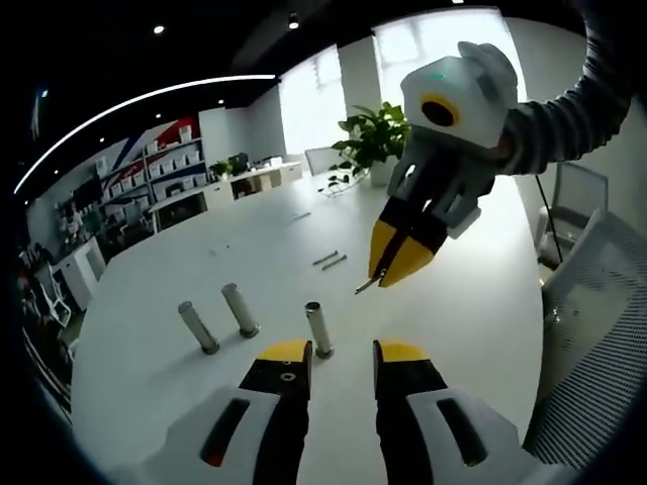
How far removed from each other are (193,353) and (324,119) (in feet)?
11.84

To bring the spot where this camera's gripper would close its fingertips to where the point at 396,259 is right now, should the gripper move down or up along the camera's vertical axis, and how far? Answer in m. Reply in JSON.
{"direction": "up", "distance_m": 0.050}

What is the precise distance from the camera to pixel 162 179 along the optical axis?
10.498ft

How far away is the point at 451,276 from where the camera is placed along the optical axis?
0.28 metres

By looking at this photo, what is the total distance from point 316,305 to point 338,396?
0.08 m

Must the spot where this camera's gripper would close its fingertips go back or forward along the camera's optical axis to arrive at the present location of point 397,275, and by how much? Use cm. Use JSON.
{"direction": "forward", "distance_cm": 3.9}

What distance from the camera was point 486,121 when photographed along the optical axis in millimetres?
90

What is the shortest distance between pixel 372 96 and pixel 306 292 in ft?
9.15

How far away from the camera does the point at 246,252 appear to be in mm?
425

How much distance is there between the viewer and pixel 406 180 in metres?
0.16

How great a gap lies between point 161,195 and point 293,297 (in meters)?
4.83

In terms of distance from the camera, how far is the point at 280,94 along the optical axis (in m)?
3.46

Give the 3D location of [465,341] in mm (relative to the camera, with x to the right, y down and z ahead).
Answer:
(132, 97, 177)

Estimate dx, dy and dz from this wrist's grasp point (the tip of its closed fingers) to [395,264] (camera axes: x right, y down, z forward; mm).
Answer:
(40, -46, 41)

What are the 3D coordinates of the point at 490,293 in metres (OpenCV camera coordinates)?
(0.205, 0.062, 0.228)

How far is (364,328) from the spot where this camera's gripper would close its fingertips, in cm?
11.0

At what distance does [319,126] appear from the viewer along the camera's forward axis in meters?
3.17

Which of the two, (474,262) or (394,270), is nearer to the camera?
(394,270)

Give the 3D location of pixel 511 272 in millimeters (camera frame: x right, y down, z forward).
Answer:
(274, 40, 255)

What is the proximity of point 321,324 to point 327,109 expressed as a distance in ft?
11.71

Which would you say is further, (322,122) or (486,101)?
(322,122)

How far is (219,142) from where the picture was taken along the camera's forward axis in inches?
159.11

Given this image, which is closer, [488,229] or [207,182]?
[488,229]

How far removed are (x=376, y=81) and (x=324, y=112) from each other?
3.874 ft

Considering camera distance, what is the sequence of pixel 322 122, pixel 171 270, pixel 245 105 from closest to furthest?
pixel 171 270 < pixel 322 122 < pixel 245 105

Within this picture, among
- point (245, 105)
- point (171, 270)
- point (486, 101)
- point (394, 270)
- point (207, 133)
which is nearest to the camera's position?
point (486, 101)

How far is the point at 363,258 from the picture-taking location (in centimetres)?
35.2
